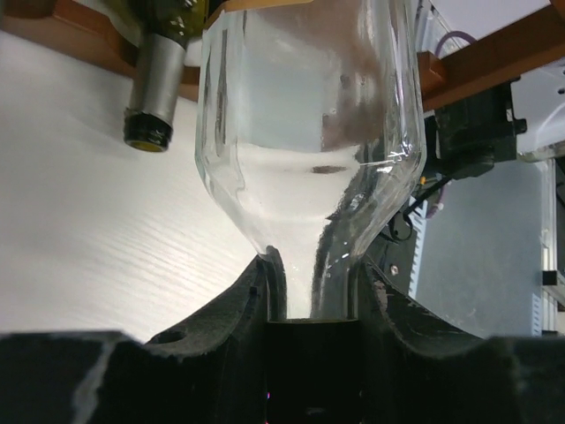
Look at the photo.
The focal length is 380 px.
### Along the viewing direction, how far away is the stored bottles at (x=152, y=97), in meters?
0.244 m

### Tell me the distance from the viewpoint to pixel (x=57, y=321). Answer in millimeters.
233 mm

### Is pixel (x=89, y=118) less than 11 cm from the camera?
No

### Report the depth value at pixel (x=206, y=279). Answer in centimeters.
29.0 cm

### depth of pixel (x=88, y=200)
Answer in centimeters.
25.2 cm

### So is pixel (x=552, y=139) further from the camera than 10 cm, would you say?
Yes

